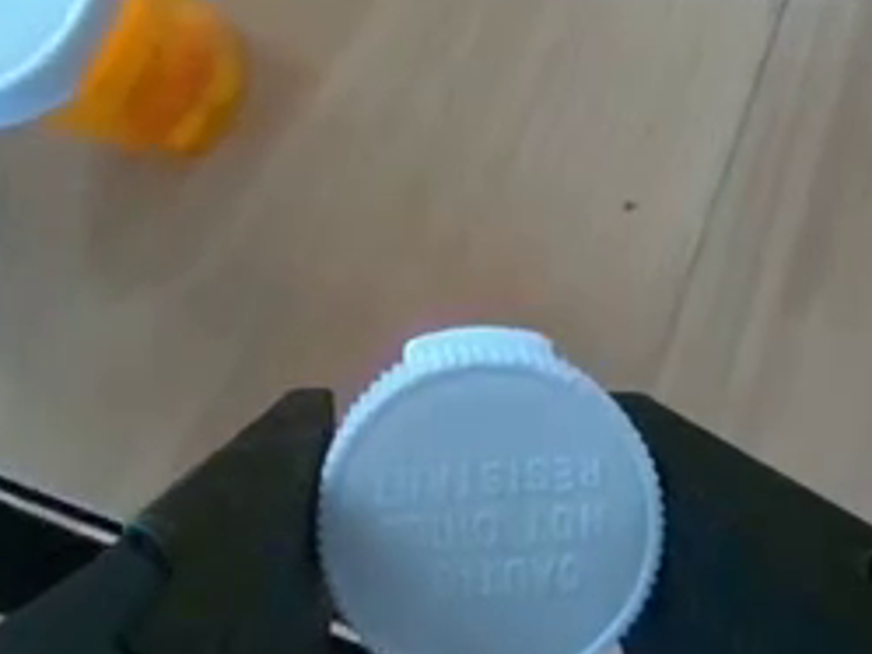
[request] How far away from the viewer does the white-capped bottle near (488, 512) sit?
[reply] 3.4 inches
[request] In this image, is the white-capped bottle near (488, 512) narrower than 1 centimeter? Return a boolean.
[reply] false
